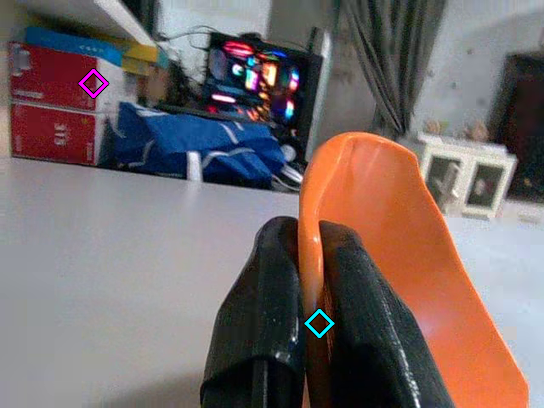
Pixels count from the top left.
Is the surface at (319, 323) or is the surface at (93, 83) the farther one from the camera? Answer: surface at (93, 83)
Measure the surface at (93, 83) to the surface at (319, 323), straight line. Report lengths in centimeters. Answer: 75.2
